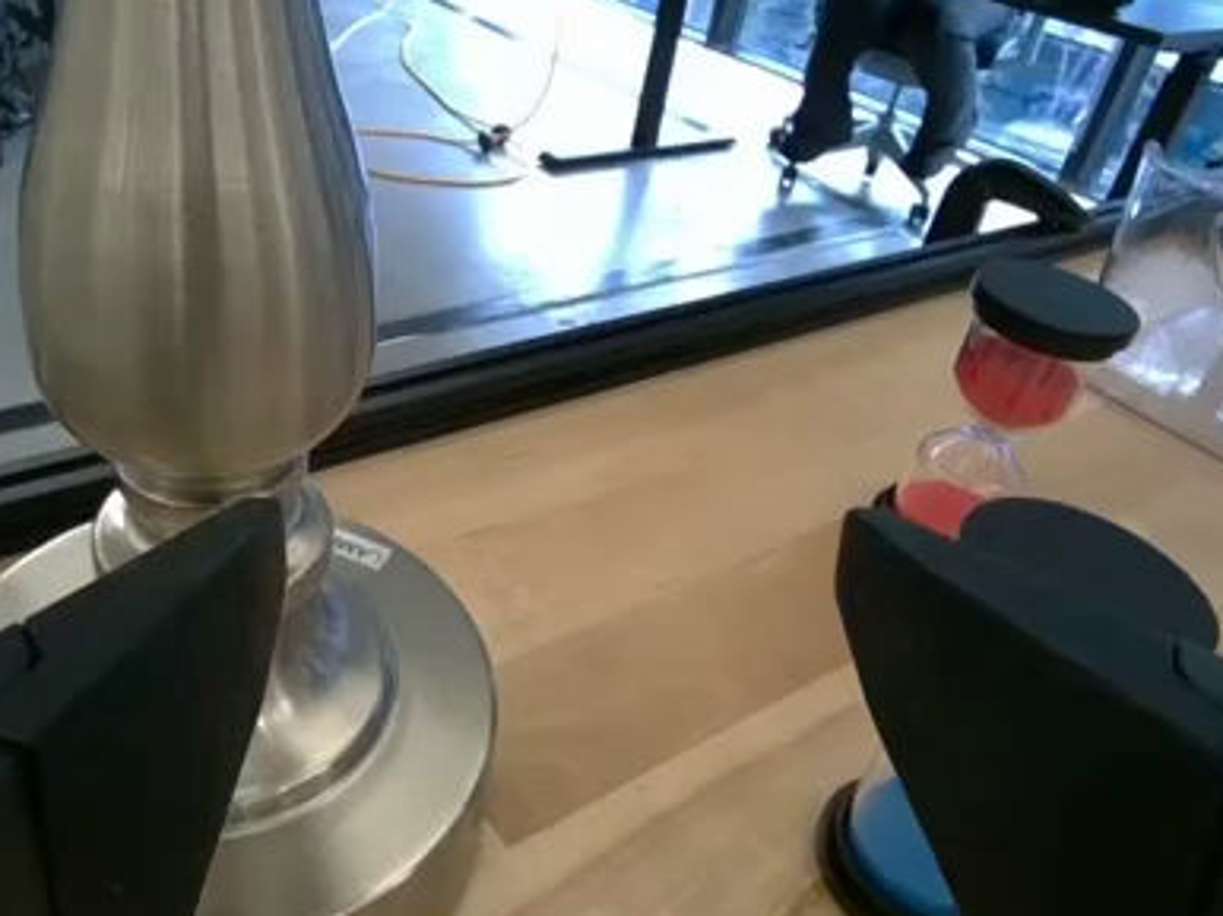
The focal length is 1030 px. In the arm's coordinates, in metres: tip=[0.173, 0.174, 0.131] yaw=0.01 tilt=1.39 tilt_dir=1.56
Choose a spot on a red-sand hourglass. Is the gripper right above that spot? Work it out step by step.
Red-sand hourglass: at (1056, 324)
Where the gripper would land: below the picture
Gap right in the picture ≈ 0.164 m
Gap up in the picture ≈ 0.171 m
Picture right, in the arm's axes = (cos(yaw), sin(yaw)) = (cos(0.01), sin(0.01)) = (1.000, 0.010)
Picture up, in the arm's axes = (-sin(yaw), cos(yaw)) = (-0.010, 1.000)
Move = gap right × picture right + gap up × picture up = 0.164 × (1.000, 0.010) + 0.171 × (-0.010, 1.000) = (0.162, 0.173) m
Goal = tip + move = (0.173, 0.174) + (0.162, 0.173) = (0.335, 0.347) m
Distance to move = √(0.162² + 0.173²) = 0.237 m
Lined up (within 0.02 m)? 0.237 ≥ 0.02, so no
